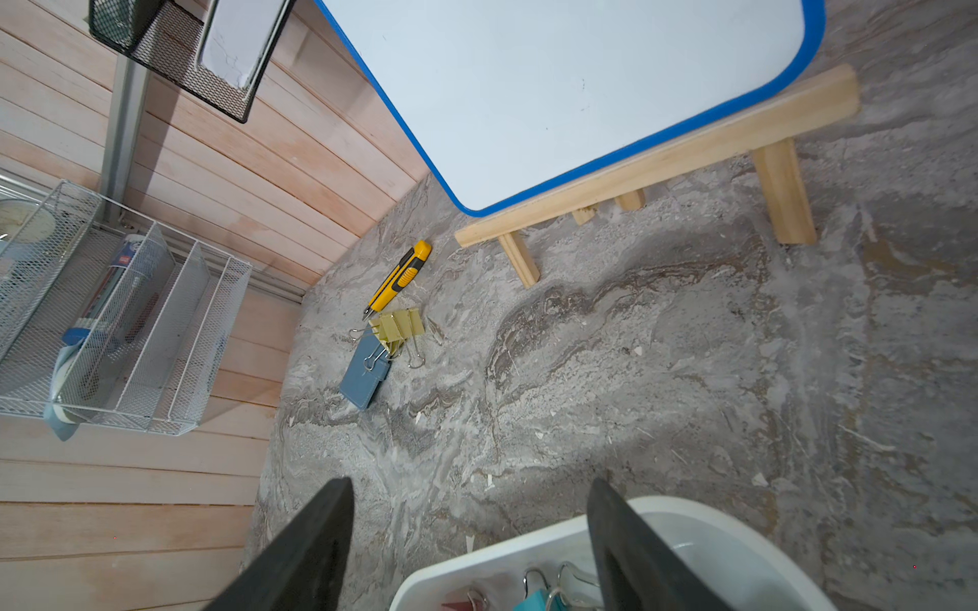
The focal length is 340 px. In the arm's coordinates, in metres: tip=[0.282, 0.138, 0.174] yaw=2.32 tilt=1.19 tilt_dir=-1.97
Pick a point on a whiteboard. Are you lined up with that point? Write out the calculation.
Whiteboard: at (527, 92)
Spot straight below the gripper: (681, 511)
Gap right in the image ≈ 0.020 m (as if seen from straight overhead; perspective puts the point's pixel left of the landing spot)
Gap up in the image ≈ 0.195 m
Image right, in the arm's axes = (cos(yaw), sin(yaw)) = (cos(2.32), sin(2.32)) = (-0.681, 0.732)
Image up, in the arm's axes = (-sin(yaw), cos(yaw)) = (-0.732, -0.681)
Move = gap right × image right + gap up × image up = 0.020 × (-0.681, 0.732) + 0.195 × (-0.732, -0.681) = (-0.156, -0.118) m
Target = tip + move = (0.282, 0.138) + (-0.156, -0.118) = (0.126, 0.020) m
Distance to move = √((-0.156)² + (-0.118)²) = 0.196 m
Lined up (within 0.02 m)? 0.196 ≥ 0.02, so no
